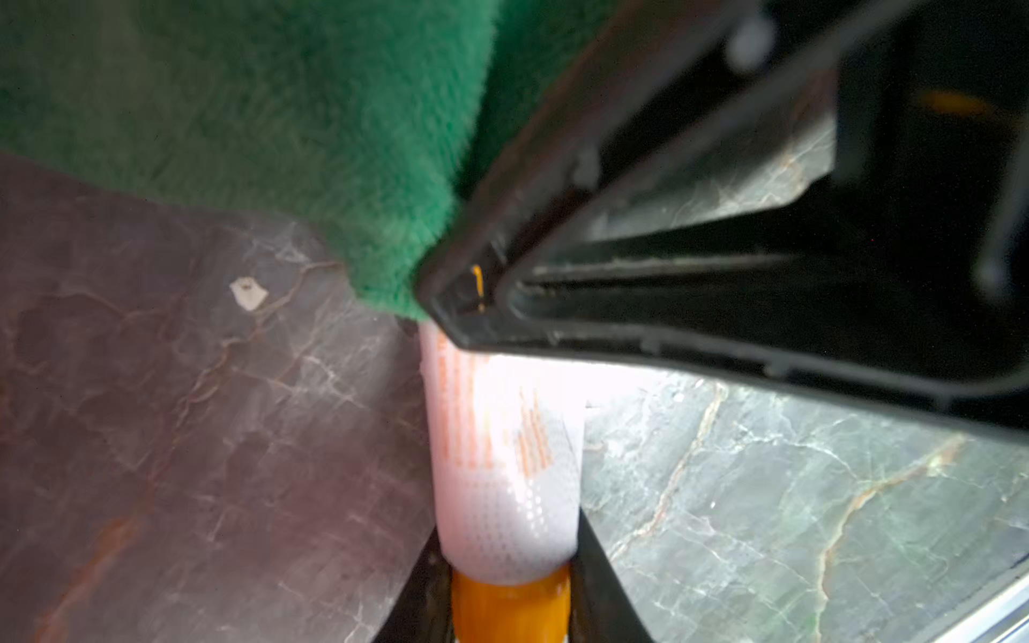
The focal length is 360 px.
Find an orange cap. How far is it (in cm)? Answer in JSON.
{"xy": [509, 610], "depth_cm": 6.8}
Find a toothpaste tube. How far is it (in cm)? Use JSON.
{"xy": [503, 474], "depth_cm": 7.0}
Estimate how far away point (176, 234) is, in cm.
7.9
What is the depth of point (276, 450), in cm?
9.0
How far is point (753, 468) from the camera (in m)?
0.11
